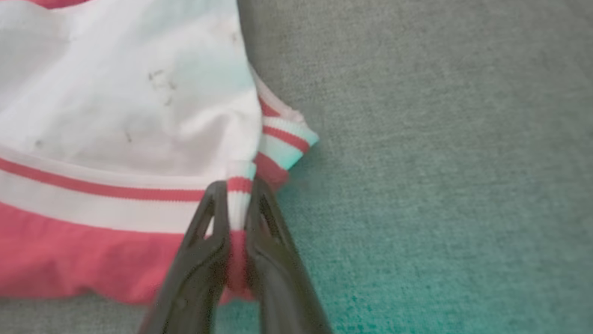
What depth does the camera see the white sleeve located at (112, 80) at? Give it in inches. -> 4.7 in.
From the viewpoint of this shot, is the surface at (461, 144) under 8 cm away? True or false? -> False.
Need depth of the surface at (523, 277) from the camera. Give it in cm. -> 10.1 cm.
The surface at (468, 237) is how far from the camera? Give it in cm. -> 10.6 cm.
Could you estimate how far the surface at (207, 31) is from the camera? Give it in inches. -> 5.1 in.
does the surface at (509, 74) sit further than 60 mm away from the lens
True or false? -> True.
